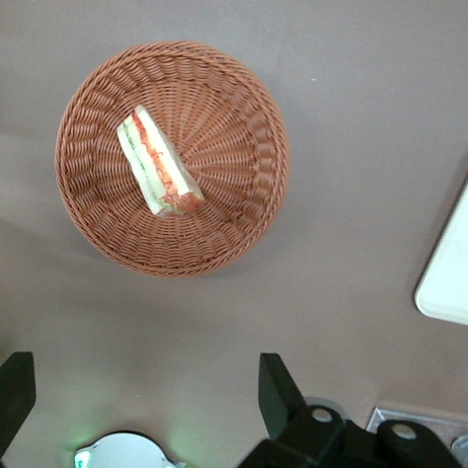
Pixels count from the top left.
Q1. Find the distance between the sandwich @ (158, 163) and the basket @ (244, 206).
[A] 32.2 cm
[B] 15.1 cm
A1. B

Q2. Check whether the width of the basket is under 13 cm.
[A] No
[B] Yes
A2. A

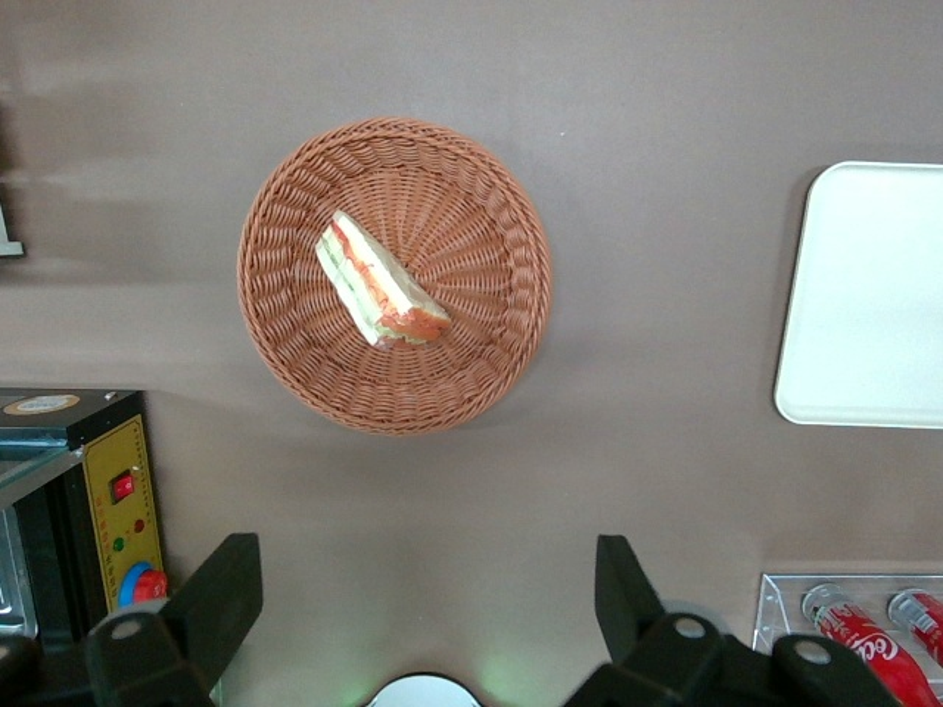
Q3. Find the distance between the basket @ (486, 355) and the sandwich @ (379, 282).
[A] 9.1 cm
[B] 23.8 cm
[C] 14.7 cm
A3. C

